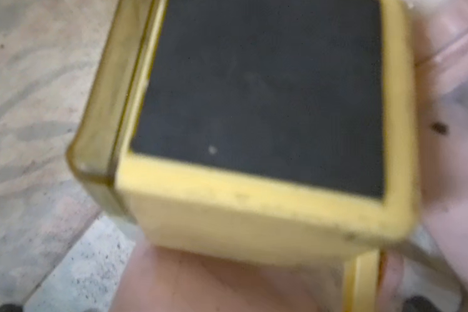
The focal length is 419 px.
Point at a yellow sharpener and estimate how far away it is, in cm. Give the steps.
Pixel: (256, 99)
Opposite edges: (92, 86), (418, 144)
Span in the image = sqrt((418 - 92)^2 + (144 - 86)^2) = 331 px
True span ≈ 5.4 cm
Distance from the camera = focal length * true span / span in the image = 419 * 5.4 / 331 = 6.8 cm
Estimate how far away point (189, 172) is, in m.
0.07
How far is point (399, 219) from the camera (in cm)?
6.3
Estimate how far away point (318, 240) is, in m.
0.07
